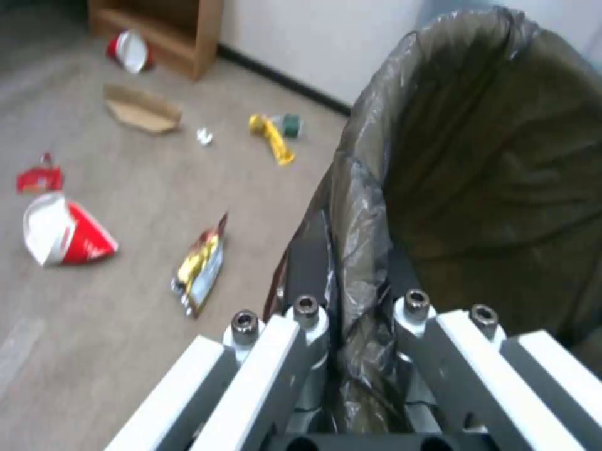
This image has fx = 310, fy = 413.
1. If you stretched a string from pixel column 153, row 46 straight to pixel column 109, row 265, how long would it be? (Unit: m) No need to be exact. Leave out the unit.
0.8
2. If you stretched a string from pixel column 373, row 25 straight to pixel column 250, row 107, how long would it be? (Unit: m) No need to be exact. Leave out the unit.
0.6
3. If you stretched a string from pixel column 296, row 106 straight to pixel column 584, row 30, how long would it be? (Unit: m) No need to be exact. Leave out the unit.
1.2
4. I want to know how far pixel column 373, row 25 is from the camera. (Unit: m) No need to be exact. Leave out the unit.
1.3
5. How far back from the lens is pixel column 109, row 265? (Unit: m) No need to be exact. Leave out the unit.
0.6
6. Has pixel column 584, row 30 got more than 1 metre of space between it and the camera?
yes
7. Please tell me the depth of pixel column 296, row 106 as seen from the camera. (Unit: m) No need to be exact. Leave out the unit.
1.4
